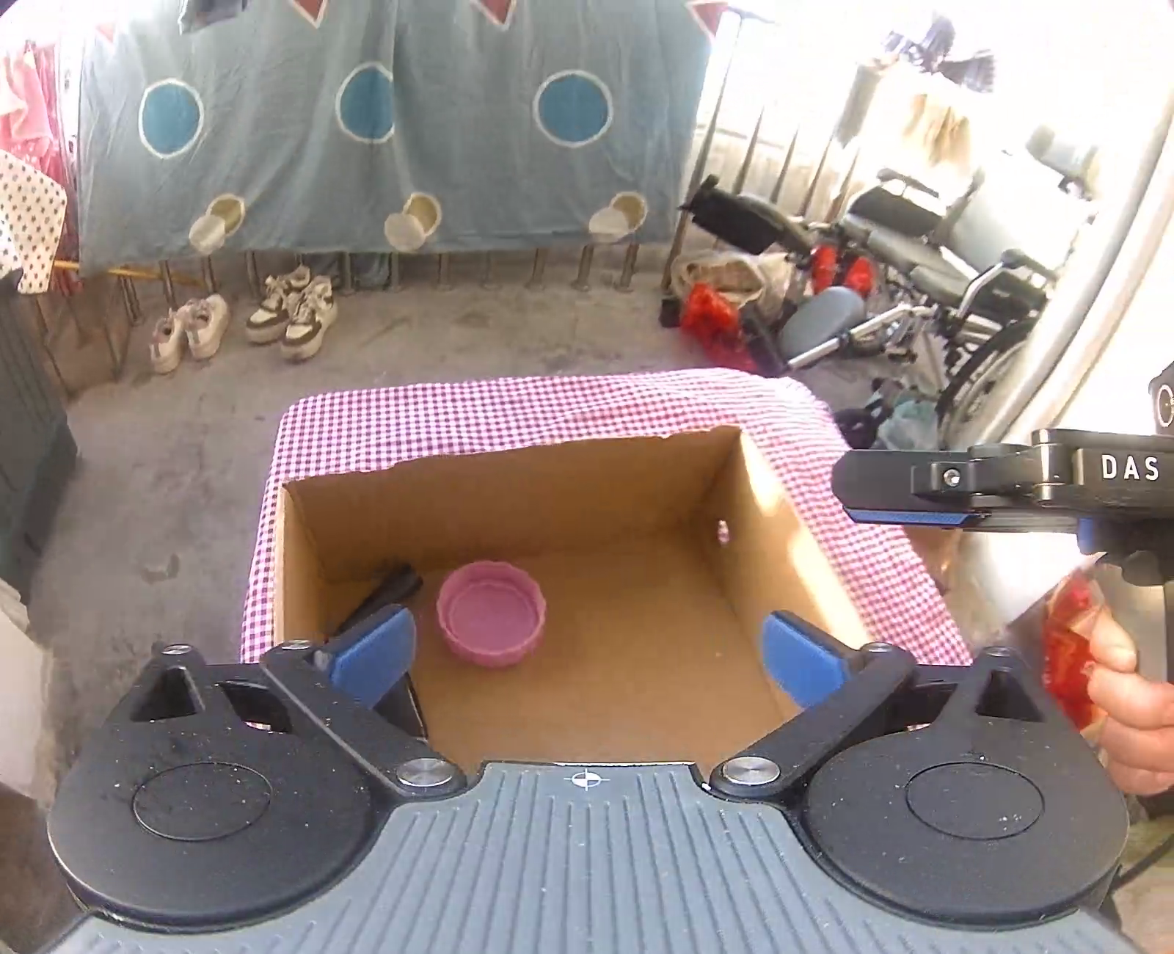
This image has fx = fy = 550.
**Can you estimate how wide the pink lid actually is? Answer in a sentence.**
A gripper closing on the pink lid needs an opening of about 2.7 inches.

**The cardboard box seen at 662,551 vs the pink lid, which is nearer the lens? Answer in a sentence.**
Of the cardboard box seen at 662,551 and the pink lid, the one in front from the camera's view is the pink lid.

**Distance between the pink lid seen at 491,607 and the cardboard box seen at 662,551 please
Answer in a sentence.**
The distance of the pink lid seen at 491,607 from the cardboard box seen at 662,551 is about 5.5 inches.

